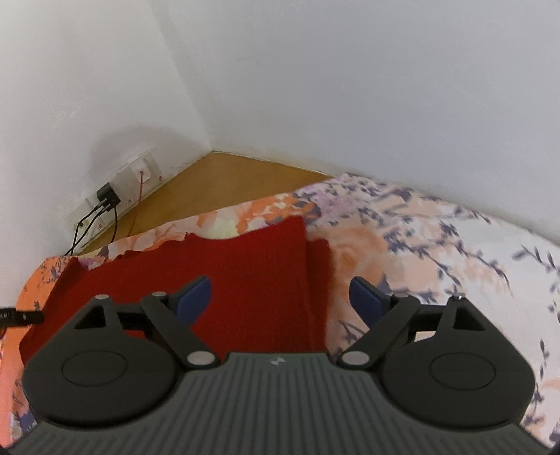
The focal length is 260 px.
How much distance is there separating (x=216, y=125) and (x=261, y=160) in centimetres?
15.2

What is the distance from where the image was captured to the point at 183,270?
0.313 metres

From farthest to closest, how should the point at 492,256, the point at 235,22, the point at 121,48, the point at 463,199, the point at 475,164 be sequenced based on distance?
the point at 121,48 → the point at 235,22 → the point at 463,199 → the point at 475,164 → the point at 492,256

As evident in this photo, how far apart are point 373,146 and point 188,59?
17.26 inches

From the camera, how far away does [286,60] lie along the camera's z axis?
31.3cm

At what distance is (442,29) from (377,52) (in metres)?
0.080

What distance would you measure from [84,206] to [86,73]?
30.7cm

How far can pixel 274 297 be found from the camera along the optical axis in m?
0.242

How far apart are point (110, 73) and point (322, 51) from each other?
1.571ft

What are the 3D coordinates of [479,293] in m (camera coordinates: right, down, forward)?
(0.176, 0.065, 0.174)

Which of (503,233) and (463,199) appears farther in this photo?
(463,199)

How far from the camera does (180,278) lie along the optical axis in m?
0.305

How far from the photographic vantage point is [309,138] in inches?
15.29

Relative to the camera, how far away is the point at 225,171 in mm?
546

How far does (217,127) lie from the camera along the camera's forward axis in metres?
0.576

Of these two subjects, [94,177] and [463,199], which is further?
[94,177]

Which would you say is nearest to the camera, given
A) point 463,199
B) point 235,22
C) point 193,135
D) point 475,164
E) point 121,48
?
point 475,164

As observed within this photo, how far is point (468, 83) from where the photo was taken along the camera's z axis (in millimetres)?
168

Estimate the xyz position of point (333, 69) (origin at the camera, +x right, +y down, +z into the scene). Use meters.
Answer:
(0.064, -0.179, 0.273)

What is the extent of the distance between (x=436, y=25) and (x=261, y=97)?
301 mm

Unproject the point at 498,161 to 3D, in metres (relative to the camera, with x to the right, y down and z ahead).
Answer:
(0.218, -0.057, 0.188)

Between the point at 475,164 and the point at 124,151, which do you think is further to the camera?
the point at 124,151

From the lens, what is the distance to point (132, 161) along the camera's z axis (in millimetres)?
492
